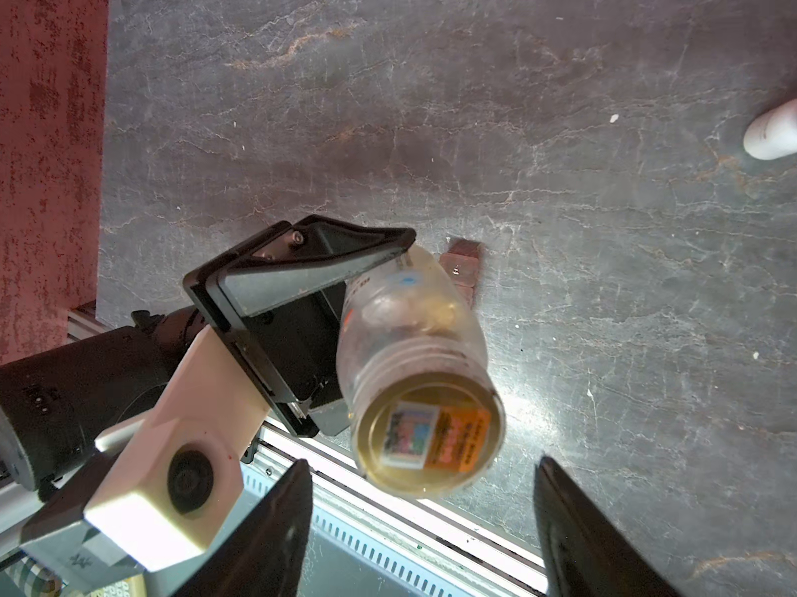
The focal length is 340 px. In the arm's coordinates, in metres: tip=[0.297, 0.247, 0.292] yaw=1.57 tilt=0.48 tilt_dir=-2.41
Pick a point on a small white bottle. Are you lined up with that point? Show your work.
Small white bottle: at (791, 125)
Going straight down, the gripper lands at: (415, 482)
Error right in the picture ≈ 0.195 m
Error up in the picture ≈ 0.141 m
Picture right, in the arm's axes = (cos(yaw), sin(yaw)) = (cos(1.57), sin(1.57)) = (0.001, 1.000)
Picture up, in the arm's axes = (-sin(yaw), cos(yaw)) = (-1.000, 0.001)
Move = error right · picture right + error up · picture up = 0.195 · (0.001, 1.000) + 0.141 · (-1.000, 0.001) = (-0.141, 0.195) m
Goal = tip + move = (0.297, 0.247) + (-0.141, 0.195) = (0.156, 0.442) m
Length of the move = √((-0.141)² + 0.195²) = 0.241 m
Lined up (within 0.02 m)? 0.241 ≥ 0.02, so no
